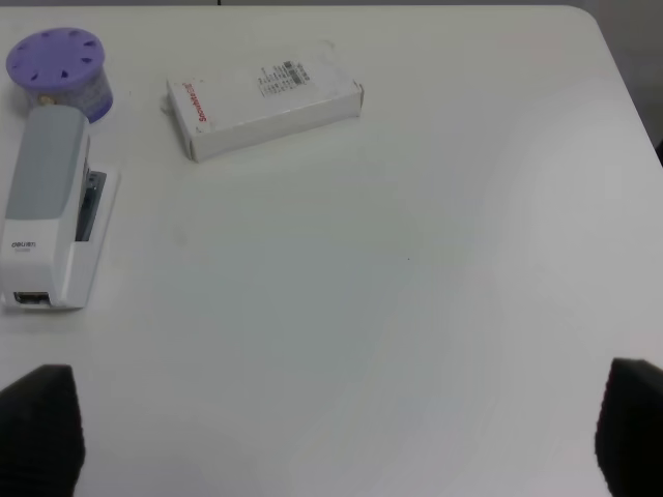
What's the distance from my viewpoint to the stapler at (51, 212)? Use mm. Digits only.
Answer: 396
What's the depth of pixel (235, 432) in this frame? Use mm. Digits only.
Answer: 378
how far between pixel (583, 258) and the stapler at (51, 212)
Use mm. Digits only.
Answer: 364
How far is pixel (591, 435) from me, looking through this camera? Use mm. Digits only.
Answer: 377
